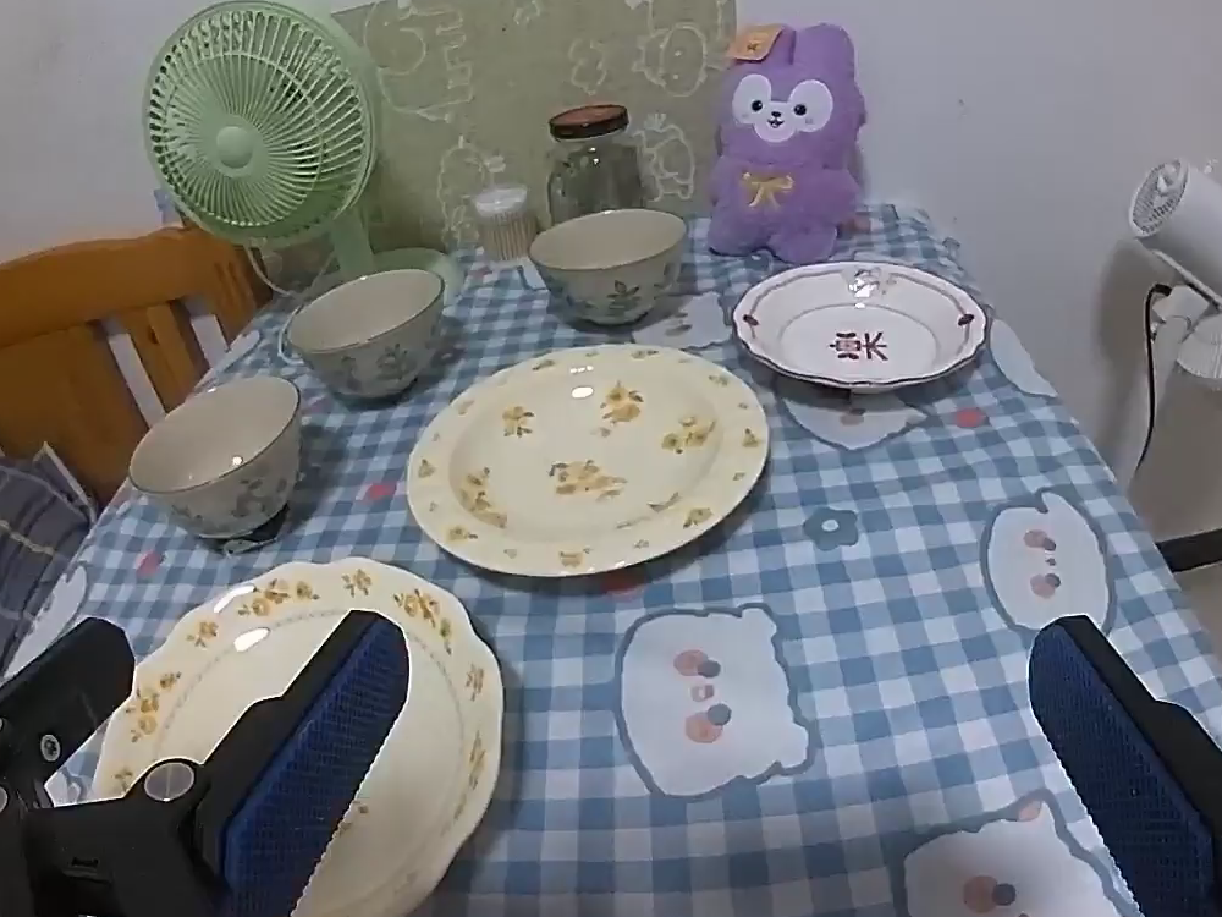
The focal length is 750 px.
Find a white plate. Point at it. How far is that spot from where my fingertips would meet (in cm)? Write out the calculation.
Where the fingertips would meet: pixel (722, 612), depth ≈ 12.9 cm
White plate: pixel (841, 324), depth ≈ 55.9 cm
Ahead = object depth - fingertip depth = 55.9 - 12.9 = 43.0 cm
Right of the fingertips ≈ 9.3 cm
Down from the fingertips ≈ -9.7 cm
Total distance = √(ahead² + right² + down²) = √(43.0² + 9.3² + (-9.7)²) = 45.1 cm
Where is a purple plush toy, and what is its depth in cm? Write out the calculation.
Pixel: (793, 109)
Edge pixels: (718, 138), (853, 146)
Span in the image = √((853 - 718)² + (146 - 138)²) = 135 px
Real span ≈ 12.1 cm
Depth = focal length × real span / span in the image = 750 × 12.1 / 135 = 67.2 cm
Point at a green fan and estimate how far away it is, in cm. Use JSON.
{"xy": [257, 93], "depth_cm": 44.4}
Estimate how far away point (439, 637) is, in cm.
31.9
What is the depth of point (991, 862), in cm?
23.4
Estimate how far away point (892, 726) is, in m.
0.292
